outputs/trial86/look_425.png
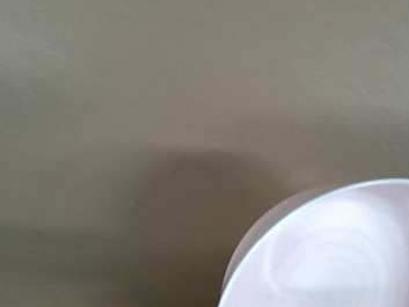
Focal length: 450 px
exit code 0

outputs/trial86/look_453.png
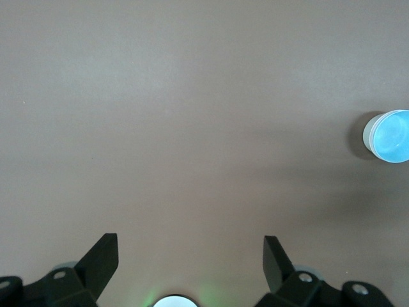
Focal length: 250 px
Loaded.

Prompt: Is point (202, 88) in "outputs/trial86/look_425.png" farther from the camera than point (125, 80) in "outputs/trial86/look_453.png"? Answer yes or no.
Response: No.

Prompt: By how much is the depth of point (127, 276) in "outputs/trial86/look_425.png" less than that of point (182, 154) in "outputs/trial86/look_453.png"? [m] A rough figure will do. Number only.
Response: 0.36

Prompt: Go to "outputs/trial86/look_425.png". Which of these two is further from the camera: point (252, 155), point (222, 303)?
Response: point (252, 155)

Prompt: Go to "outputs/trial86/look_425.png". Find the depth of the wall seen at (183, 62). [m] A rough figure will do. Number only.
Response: 0.25

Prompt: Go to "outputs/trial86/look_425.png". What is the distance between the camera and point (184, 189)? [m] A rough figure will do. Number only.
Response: 0.26

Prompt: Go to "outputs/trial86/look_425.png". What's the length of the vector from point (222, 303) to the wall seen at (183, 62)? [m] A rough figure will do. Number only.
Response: 0.14

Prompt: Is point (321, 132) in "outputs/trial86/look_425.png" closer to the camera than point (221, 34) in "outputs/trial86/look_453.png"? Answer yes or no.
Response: Yes.

